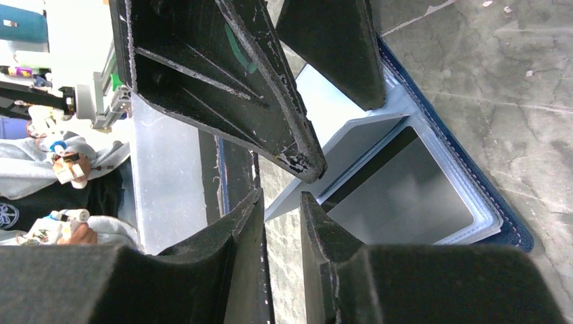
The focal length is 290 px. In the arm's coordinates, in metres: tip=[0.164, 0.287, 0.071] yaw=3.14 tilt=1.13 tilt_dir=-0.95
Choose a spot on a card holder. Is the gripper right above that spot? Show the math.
Card holder: pixel (403, 180)
Spot straight below the gripper: (351, 187)
Gap right in the image ≈ 0.034 m
Gap up in the image ≈ 0.008 m
Image right, in the arm's axes = (cos(yaw), sin(yaw)) = (cos(3.14), sin(3.14)) = (-1.000, 0.002)
Image up, in the arm's axes = (-sin(yaw), cos(yaw)) = (-0.002, -1.000)
Move = gap right × image right + gap up × image up = 0.034 × (-1.000, 0.002) + 0.008 × (-0.002, -1.000) = (-0.034, -0.008) m
New position = tip + move = (0.164, 0.287) + (-0.034, -0.008) = (0.130, 0.279) m
Distance to move = √((-0.034)² + (-0.008)²) = 0.035 m
Lined up (within 0.02 m)? 0.035 ≥ 0.02, so no
